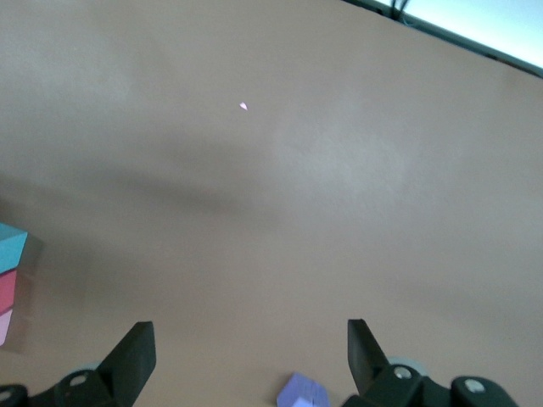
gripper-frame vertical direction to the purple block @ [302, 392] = down
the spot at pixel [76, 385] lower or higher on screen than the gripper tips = lower
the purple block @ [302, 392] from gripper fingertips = 422 millimetres
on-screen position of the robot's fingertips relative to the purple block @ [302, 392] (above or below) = above
